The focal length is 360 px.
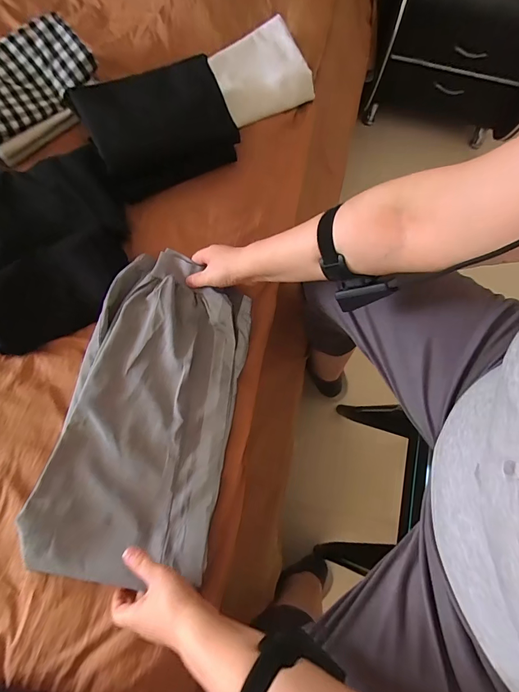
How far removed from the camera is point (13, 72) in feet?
2.15

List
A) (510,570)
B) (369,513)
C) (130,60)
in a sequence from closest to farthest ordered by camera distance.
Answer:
(510,570)
(130,60)
(369,513)

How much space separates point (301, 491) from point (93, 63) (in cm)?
100.9

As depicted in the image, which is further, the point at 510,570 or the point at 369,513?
the point at 369,513

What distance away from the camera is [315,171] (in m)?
0.82

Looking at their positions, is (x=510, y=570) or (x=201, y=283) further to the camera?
(x=201, y=283)

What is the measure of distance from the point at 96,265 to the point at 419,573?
611mm

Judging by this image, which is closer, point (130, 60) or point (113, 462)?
point (113, 462)

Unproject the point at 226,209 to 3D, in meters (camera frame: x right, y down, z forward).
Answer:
(-0.059, -0.245, 0.649)

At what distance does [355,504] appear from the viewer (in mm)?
917

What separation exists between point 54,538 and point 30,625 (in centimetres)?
10.4

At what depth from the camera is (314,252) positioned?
1.387ft

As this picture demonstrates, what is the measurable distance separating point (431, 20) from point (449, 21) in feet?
0.16

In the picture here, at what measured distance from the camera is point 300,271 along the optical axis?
0.46 meters

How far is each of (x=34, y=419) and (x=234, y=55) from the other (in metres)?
0.77

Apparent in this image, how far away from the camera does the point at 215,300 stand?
1.862 ft

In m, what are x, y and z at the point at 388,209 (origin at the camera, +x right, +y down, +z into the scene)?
(0.127, -0.134, 0.357)

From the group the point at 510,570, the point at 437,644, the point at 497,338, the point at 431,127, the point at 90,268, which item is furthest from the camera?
the point at 431,127

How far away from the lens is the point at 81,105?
0.60 metres

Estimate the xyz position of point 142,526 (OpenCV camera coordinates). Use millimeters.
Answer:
(-156, 241, 485)

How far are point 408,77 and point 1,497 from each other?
1.55 meters

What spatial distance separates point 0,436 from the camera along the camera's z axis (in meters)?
0.52

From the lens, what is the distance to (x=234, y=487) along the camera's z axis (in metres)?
0.53
